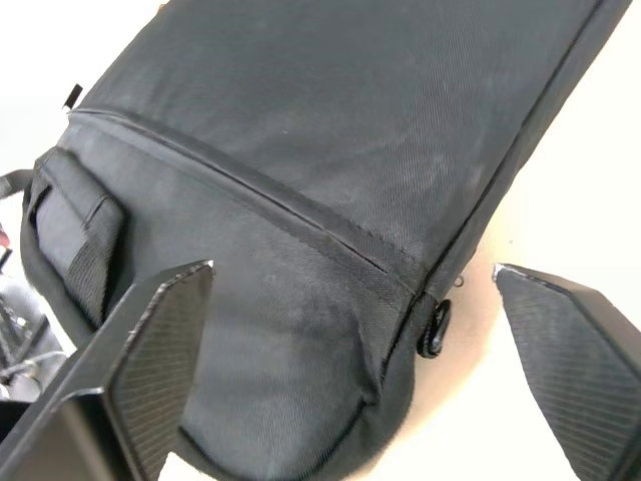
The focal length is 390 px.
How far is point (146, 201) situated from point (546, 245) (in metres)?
0.182

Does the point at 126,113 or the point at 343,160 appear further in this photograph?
the point at 126,113

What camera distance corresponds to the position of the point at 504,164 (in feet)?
0.427

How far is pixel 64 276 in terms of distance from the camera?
21.8cm

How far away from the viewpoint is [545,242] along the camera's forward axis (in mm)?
135

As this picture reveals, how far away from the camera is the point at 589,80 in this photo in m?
0.151

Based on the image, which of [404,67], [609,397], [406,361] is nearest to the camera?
[609,397]

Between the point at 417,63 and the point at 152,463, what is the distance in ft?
0.522

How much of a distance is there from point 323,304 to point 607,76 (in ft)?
0.456

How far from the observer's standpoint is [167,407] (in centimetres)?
7.1

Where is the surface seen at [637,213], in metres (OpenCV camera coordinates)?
(0.103, -0.007, 0.124)

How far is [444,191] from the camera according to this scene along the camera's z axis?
0.410 ft

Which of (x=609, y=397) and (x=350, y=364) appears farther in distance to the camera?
(x=350, y=364)

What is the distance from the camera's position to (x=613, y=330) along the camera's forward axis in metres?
0.066

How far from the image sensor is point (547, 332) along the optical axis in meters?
0.079

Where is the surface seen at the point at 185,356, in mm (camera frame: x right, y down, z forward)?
(-28, 25, 80)

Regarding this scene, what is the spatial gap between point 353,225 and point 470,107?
6.0 cm

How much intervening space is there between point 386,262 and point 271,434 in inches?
2.84

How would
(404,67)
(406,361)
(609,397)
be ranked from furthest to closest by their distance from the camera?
(404,67) > (406,361) > (609,397)

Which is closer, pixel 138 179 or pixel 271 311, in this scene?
pixel 271 311

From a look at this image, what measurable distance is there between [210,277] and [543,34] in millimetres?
142

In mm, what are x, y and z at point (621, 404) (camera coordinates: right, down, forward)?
(48, 26, 61)

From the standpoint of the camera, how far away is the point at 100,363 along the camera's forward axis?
0.060 m
